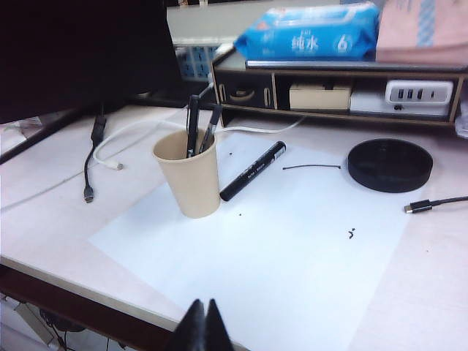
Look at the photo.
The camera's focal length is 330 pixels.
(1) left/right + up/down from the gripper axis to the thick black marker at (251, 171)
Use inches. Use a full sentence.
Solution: Aligning the claw with the thick black marker at (251, 171) in the gripper's own frame takes 0.8 inches right and 6.1 inches down.
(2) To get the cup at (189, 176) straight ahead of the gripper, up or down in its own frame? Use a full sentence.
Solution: For pointing at the cup at (189, 176), the required vertical shift in the gripper frame is down.
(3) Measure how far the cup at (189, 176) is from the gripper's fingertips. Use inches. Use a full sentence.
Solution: The gap from the gripper tips to the cup at (189, 176) is around 11.0 inches.
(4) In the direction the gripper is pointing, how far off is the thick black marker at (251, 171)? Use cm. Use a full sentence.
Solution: The gripper's remaining advance to be level with the thick black marker at (251, 171) is 33.1 centimetres.
